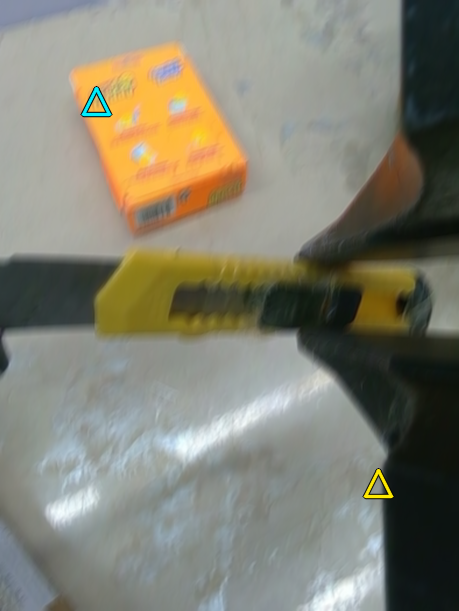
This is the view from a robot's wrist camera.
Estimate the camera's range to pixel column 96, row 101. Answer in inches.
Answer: 15.2
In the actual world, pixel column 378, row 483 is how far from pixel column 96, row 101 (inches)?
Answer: 14.6
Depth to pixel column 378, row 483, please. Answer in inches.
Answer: 12.3
